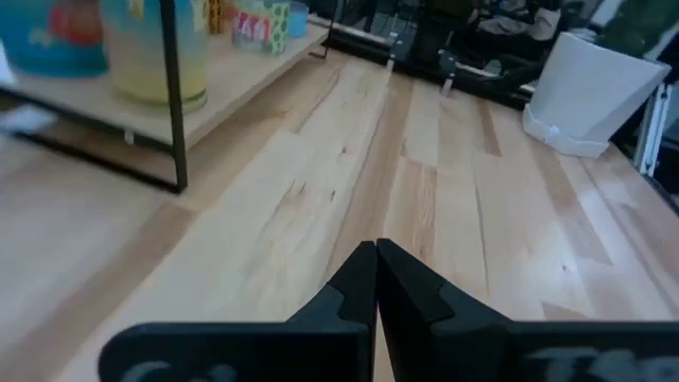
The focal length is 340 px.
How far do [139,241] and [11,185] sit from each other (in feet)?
0.330

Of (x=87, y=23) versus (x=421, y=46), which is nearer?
(x=87, y=23)

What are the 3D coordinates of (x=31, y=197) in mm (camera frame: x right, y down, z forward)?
(-208, 2, 227)

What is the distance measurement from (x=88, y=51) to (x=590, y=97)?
568mm

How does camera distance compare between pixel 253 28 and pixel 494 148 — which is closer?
pixel 253 28

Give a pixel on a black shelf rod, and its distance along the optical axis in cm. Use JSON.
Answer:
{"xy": [174, 106], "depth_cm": 21.7}

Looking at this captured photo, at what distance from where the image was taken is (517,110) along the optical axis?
602 mm

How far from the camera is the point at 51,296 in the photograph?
0.182m

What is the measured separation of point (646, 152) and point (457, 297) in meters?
0.642

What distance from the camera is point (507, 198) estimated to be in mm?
369

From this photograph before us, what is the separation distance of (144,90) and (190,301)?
0.150m

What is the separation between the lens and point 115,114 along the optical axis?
0.242 metres

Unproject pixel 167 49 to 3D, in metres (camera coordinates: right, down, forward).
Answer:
(-0.100, -0.083, 0.194)

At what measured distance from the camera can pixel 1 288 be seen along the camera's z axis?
0.180m

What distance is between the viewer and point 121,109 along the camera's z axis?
249 mm

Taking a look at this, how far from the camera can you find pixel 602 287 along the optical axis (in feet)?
0.962

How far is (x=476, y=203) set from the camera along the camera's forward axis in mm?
348

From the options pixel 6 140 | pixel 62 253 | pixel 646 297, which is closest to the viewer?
pixel 62 253

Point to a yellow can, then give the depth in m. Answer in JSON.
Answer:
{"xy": [154, 53], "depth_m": 0.223}
